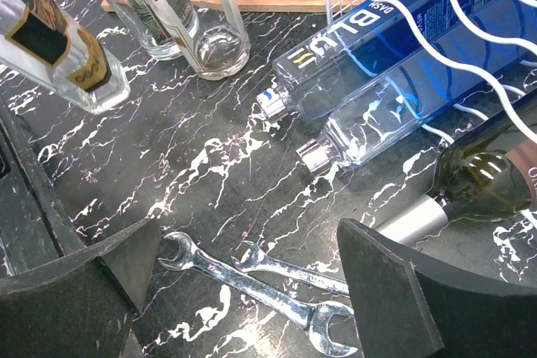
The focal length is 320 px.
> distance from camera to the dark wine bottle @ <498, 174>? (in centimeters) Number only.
24.3
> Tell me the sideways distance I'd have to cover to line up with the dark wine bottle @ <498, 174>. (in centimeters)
19.0 to the right
